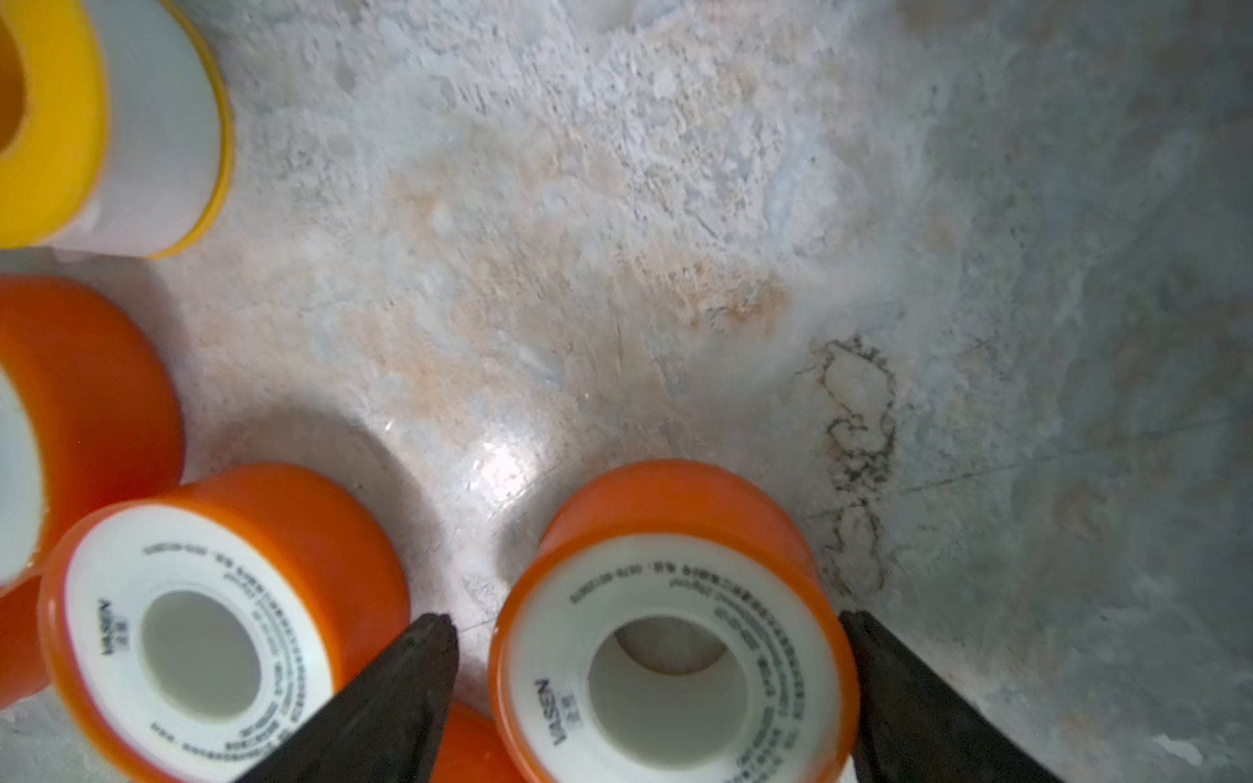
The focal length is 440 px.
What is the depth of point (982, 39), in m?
0.084
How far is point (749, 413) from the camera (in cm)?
10.0
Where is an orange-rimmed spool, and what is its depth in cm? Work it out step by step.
Pixel: (672, 542)
Endpoints: (498, 621), (838, 621)
Size in the image = 838 − 498 = 340 px
Actual size ≈ 6.2 cm
Distance = focal length × actual size / size in the image = 440 × 6.2 / 340 = 8.0 cm
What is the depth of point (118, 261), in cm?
11.0
